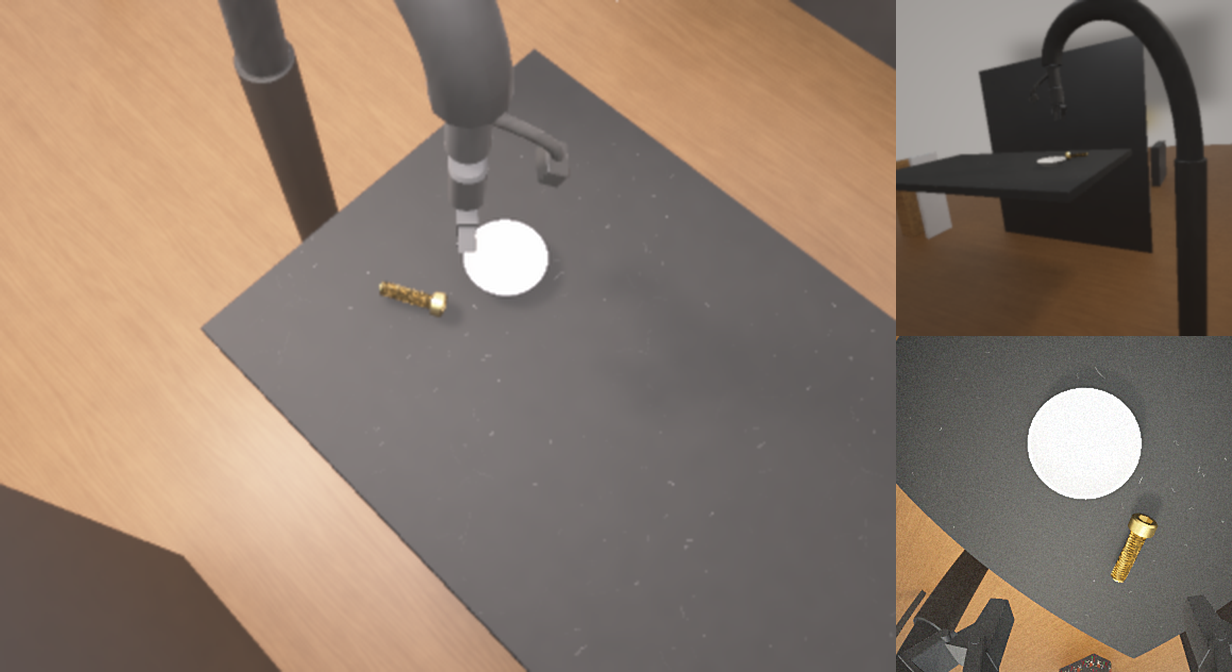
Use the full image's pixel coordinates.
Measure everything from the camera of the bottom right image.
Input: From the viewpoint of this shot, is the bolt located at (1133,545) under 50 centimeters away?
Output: yes
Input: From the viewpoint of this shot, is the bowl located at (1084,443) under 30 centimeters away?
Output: yes
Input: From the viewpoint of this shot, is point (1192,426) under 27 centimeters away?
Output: yes
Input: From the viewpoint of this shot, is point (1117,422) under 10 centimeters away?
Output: no
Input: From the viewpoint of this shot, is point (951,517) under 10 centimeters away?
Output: no
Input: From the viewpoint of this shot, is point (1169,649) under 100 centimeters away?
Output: no
